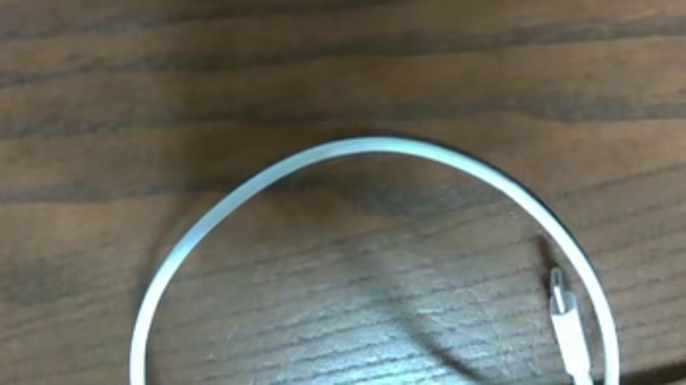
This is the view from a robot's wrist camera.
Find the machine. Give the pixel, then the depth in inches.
not in frame
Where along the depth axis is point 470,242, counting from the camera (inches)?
roughly 5.6 inches
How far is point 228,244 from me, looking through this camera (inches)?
roughly 5.7 inches
